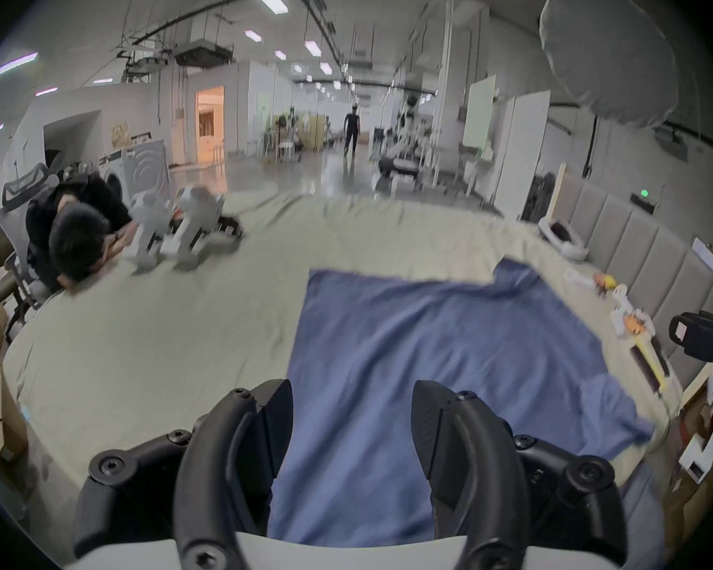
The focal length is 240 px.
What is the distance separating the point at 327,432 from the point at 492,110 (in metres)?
4.725

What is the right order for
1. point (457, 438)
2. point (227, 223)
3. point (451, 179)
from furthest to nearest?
point (451, 179), point (227, 223), point (457, 438)

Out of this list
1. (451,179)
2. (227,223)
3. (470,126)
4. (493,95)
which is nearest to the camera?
(227,223)

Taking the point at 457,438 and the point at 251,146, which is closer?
the point at 457,438

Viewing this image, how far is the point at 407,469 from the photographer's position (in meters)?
0.209

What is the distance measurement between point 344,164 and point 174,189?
353.8 centimetres

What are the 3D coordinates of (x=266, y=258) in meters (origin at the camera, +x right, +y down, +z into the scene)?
(-0.210, -0.062, 0.526)

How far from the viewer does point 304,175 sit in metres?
3.854

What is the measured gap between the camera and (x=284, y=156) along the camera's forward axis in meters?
4.845

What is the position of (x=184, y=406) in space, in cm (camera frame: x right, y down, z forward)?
(-22.3, 15.9, 22.8)

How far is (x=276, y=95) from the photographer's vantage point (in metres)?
5.132

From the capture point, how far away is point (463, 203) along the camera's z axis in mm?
3218

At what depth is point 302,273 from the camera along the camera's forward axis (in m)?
0.491

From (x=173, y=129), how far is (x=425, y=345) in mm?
7781

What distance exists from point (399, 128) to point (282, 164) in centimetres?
263.5

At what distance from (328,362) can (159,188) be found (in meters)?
2.676

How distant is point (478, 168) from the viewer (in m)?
3.620

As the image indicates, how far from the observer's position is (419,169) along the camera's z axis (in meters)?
3.874

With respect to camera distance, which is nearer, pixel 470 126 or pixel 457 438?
pixel 457 438

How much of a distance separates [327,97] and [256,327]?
7263 millimetres

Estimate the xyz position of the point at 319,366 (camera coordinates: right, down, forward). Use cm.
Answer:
(-5.1, 11.2, 31.3)

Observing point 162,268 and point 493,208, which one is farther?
point 493,208

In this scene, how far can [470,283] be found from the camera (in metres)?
0.513
